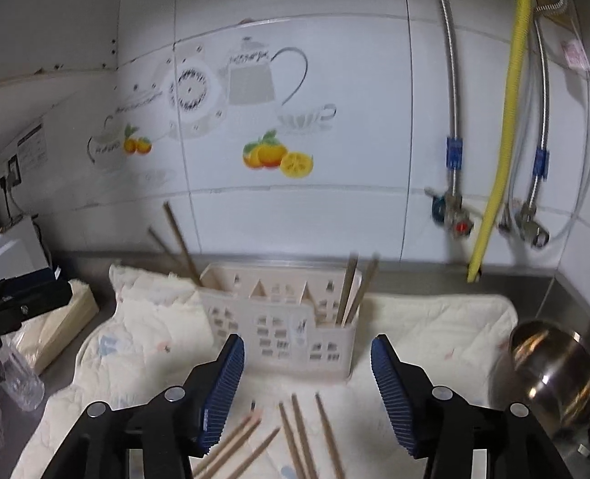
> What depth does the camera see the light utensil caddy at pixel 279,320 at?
30.0 cm
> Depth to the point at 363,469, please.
22.0 cm
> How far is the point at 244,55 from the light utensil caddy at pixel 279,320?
34.9 cm
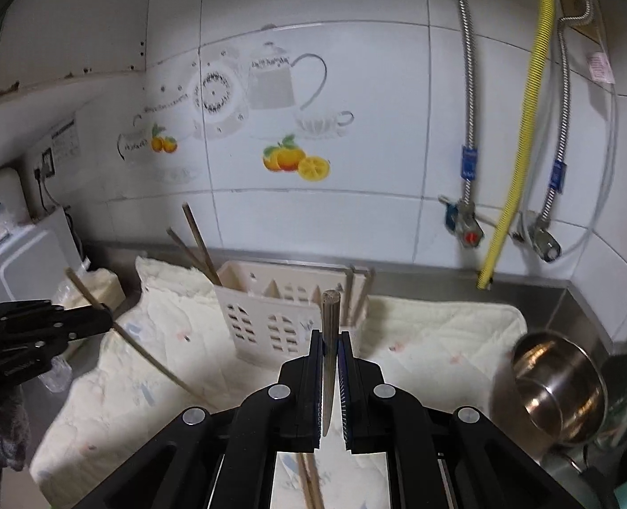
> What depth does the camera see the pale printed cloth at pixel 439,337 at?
39.6 cm
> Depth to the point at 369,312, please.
42.0 cm
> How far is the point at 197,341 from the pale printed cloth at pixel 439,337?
40.6 cm
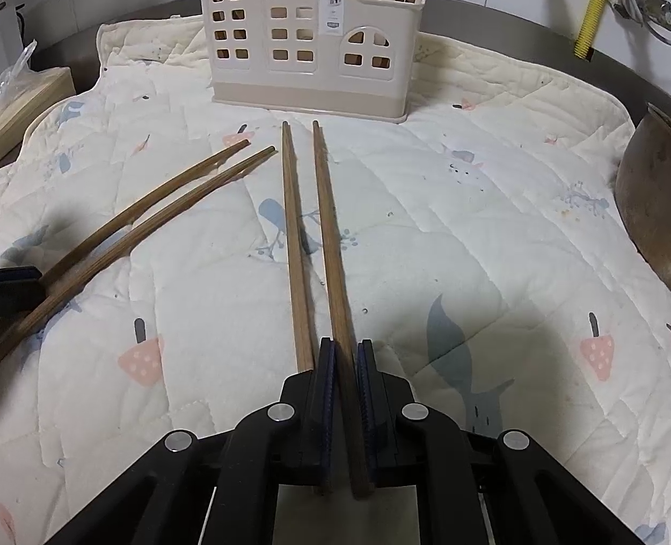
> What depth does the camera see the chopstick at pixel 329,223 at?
17.0 cm
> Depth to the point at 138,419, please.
10.5 cm
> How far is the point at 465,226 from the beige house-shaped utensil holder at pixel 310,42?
18.5 cm
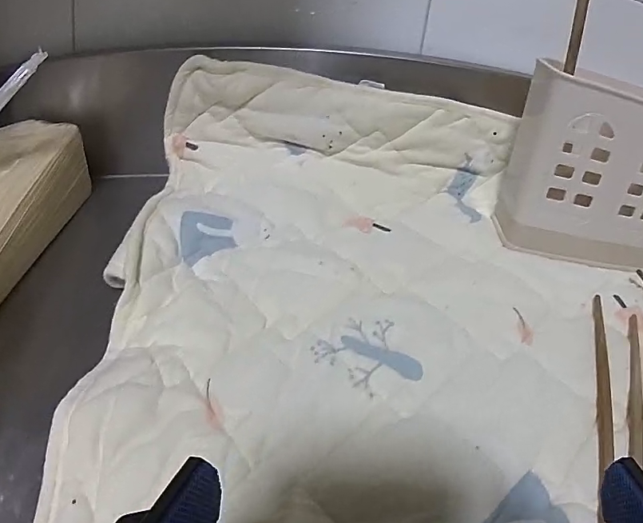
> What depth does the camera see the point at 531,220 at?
34.3 cm
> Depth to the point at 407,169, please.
41.7 cm
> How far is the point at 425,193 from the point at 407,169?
2.6 cm
